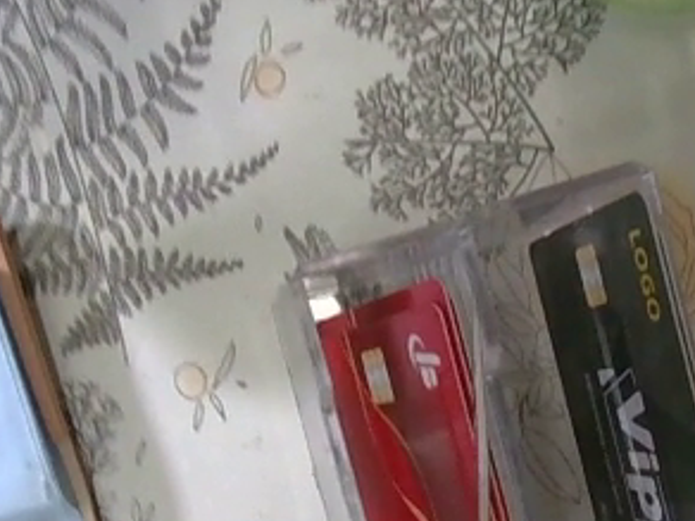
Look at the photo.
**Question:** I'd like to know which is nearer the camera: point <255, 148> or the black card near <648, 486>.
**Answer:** The black card near <648, 486>.

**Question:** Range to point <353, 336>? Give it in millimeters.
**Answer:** ~193 millimeters.

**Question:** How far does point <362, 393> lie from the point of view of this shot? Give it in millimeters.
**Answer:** ~193 millimeters.

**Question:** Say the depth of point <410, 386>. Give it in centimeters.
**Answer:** ~17.8 centimeters.

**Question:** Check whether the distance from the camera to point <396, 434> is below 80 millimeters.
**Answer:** Nope.

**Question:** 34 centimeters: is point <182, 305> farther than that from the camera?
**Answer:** Nope.

